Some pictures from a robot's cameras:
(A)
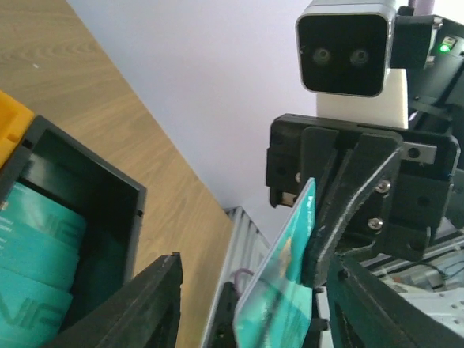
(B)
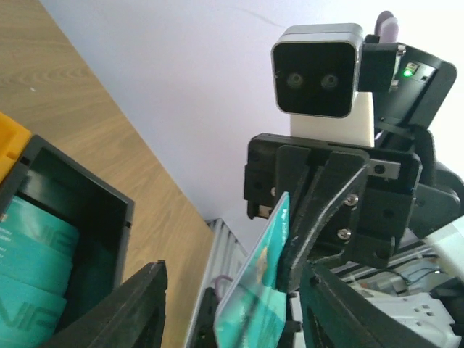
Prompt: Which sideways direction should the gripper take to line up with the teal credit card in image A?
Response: left

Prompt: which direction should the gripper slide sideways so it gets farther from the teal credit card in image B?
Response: right

